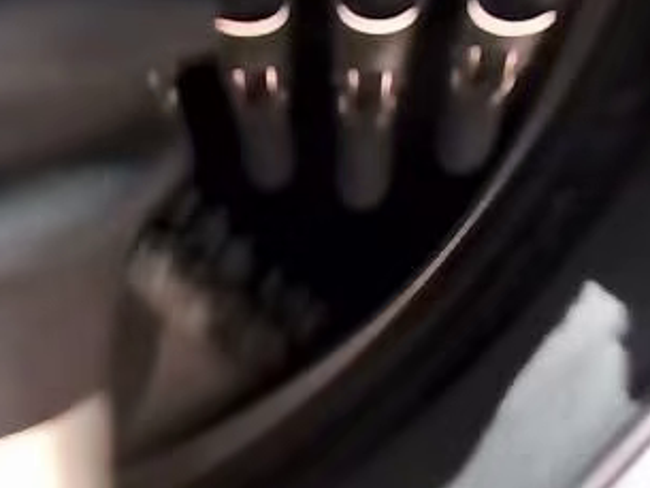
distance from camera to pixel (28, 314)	2 inches
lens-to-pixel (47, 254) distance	2 inches
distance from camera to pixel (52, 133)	2 inches
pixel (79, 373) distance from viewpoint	3 inches
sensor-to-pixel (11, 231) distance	2 inches
